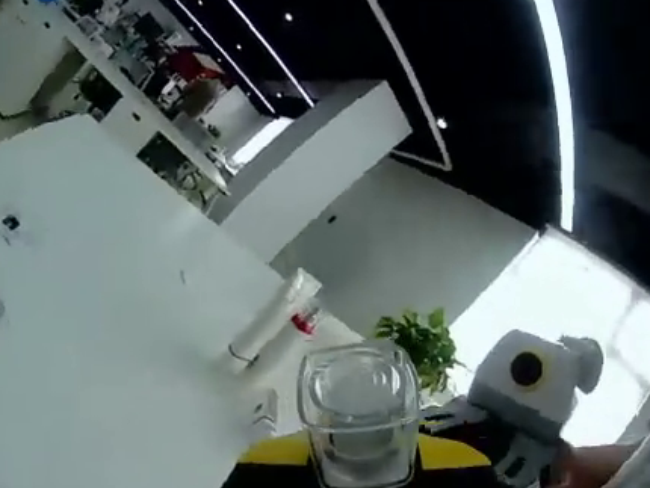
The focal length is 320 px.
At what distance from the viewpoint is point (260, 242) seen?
9.895ft

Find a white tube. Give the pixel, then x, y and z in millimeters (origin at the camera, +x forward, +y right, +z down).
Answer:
(274, 319), at (416, -69, 99)

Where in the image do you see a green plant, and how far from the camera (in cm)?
[419,343], 108.0 cm

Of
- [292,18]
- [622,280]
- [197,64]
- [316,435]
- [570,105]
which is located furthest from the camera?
[197,64]

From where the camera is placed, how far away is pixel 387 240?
10.922ft

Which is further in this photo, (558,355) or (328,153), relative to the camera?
(328,153)

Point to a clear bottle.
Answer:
(359, 434)

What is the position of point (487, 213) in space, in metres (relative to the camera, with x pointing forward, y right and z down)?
(2.935, 1.626, -0.346)

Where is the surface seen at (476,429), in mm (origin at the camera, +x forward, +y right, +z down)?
(159, 94, 115)

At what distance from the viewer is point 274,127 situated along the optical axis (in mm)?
5470

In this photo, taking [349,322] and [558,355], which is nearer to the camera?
[558,355]

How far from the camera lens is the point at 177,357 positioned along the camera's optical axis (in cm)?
35.4

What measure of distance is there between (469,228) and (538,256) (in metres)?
0.75

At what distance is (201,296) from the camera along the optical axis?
559 mm

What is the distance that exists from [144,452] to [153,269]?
0.34 meters

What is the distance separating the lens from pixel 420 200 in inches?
135.44

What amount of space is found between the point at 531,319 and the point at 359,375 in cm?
274.6

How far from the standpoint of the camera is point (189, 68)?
3.89 meters

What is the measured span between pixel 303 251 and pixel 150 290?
3414 mm

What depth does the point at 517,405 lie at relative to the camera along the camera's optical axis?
0.501ft
